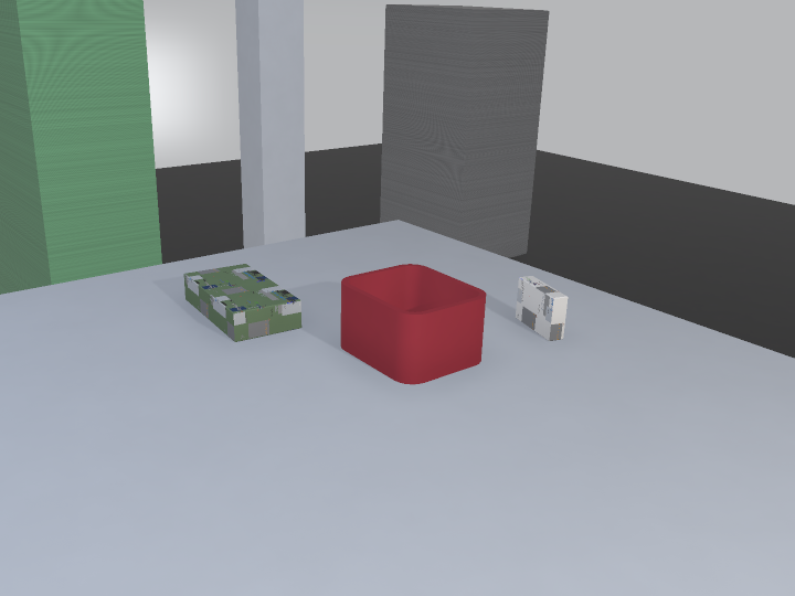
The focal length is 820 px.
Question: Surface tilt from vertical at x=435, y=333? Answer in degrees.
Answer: 0

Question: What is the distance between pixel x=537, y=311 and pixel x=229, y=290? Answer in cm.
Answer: 31.3

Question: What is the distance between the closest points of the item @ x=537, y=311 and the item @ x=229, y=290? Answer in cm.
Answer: 22.6

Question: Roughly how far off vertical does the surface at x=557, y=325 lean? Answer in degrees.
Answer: 0

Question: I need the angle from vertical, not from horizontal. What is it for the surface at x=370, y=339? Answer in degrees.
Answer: 0

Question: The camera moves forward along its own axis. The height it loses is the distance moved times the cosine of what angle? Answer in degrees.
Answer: 69

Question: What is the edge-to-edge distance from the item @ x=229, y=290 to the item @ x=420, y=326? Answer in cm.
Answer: 5.3

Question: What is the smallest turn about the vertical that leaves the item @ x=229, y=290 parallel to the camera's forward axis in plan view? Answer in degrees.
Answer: 35

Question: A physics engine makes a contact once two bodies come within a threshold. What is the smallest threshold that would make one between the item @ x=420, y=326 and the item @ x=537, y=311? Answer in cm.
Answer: 8.3

